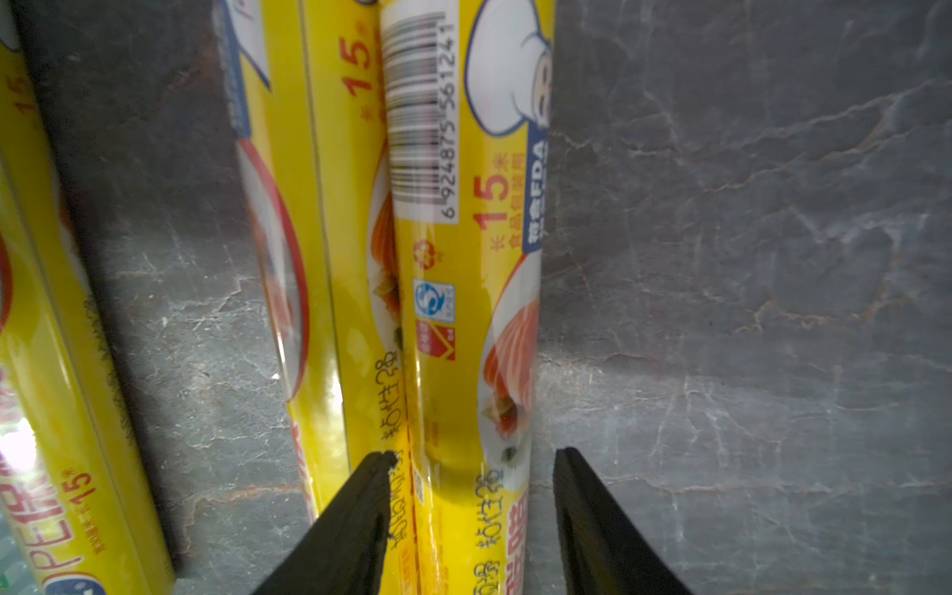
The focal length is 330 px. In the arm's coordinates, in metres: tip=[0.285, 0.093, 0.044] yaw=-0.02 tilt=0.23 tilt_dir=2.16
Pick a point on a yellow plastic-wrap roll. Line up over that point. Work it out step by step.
Yellow plastic-wrap roll: at (74, 488)
Where the gripper would land: (470, 479)
Gap right in the picture ≈ -0.165 m
Gap up in the picture ≈ -0.038 m
Picture right, in the arm's axes = (cos(yaw), sin(yaw)) = (cos(-0.02), sin(-0.02)) = (1.000, -0.020)
Picture up, in the arm's axes = (-sin(yaw), cos(yaw)) = (0.020, 1.000)
Move = gap right * picture right + gap up * picture up = -0.165 * (1.000, -0.020) + (-0.038) * (0.020, 1.000) = (-0.166, -0.035) m
Target = tip + move = (0.285, 0.093) + (-0.166, -0.035) = (0.119, 0.058) m
Distance to move = sqrt((-0.166)^2 + (-0.035)^2) = 0.170 m
Lined up already (within 0.02 m)? 0.170 >= 0.02, so no
